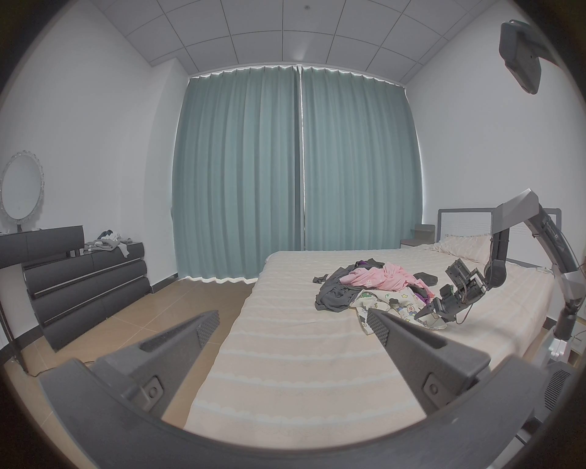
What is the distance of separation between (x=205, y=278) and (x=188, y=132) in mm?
1904

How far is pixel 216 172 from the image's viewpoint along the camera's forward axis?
5.508ft

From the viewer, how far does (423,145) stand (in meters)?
1.617

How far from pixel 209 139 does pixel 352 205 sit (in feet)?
6.306

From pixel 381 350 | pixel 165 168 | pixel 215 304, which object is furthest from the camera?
pixel 165 168

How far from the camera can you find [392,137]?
169.9 centimetres

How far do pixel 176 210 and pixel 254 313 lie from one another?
1.850 meters

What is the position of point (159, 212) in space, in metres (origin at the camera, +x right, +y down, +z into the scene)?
(-1.508, -0.244, 1.463)

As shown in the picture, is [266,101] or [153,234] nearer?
[153,234]

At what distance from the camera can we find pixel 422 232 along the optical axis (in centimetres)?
175.9

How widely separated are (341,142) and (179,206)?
2.128 m

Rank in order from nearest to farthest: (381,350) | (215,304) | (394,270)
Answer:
(381,350), (394,270), (215,304)

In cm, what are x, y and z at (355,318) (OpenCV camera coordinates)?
(20.5, 27.0, 44.8)

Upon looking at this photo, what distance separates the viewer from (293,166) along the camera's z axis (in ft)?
5.572

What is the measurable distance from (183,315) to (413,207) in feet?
9.543

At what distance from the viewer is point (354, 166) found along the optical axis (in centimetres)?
172.8

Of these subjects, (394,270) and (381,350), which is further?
(394,270)

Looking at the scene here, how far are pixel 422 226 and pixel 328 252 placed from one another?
1504 mm

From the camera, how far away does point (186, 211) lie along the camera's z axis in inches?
67.20

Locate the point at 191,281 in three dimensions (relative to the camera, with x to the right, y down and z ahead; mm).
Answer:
(-1309, 612, 1801)

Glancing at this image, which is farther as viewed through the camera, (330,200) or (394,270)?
(330,200)

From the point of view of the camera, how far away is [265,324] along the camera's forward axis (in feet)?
1.469

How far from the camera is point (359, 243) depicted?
1.822m
